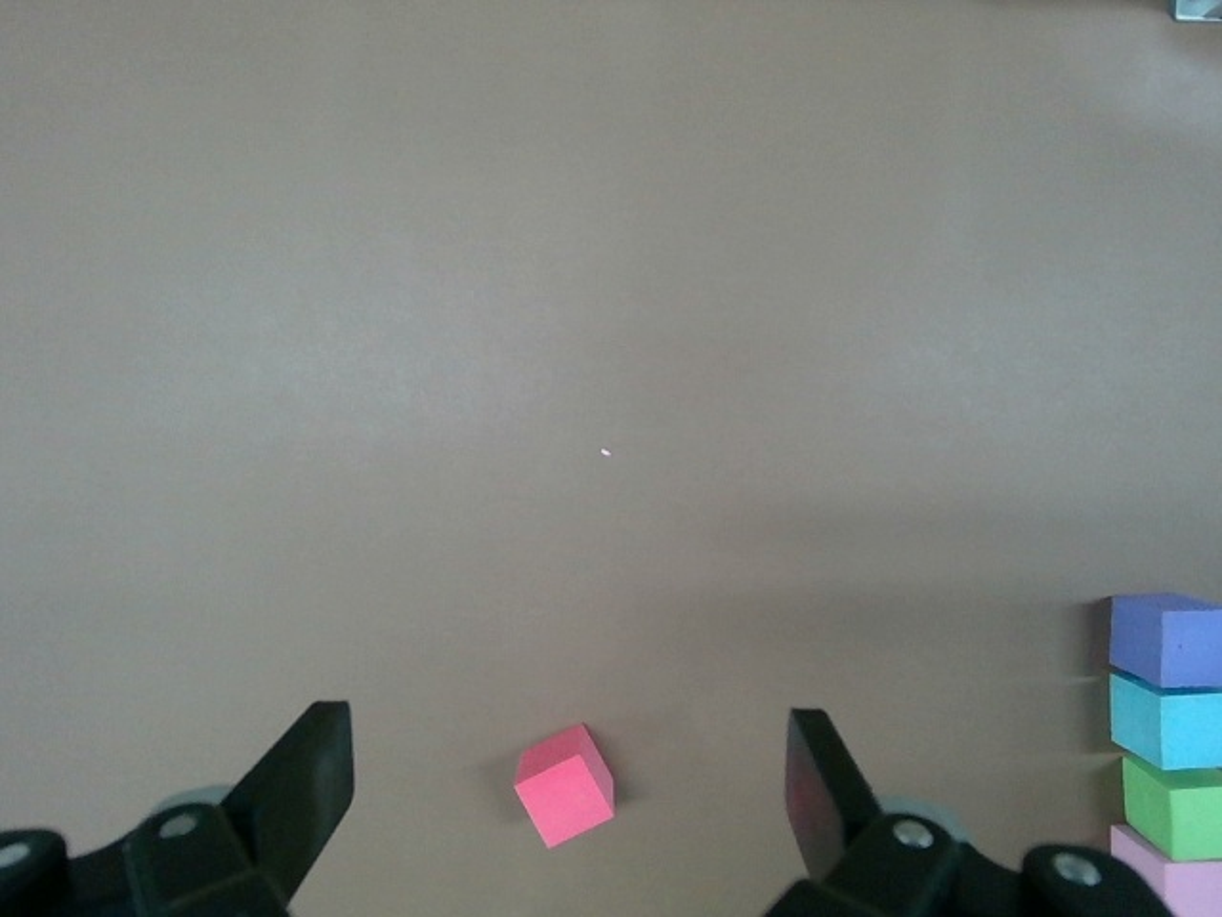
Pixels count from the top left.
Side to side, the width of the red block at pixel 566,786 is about 7.6 cm.
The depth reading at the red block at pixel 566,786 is 58.6 cm.
